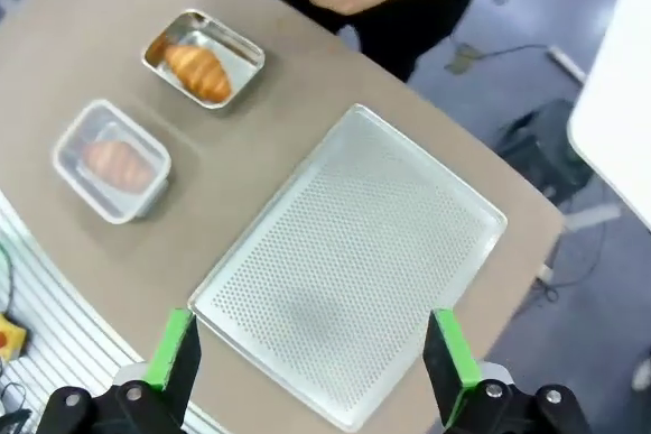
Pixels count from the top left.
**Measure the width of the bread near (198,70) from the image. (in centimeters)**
6.9 centimeters

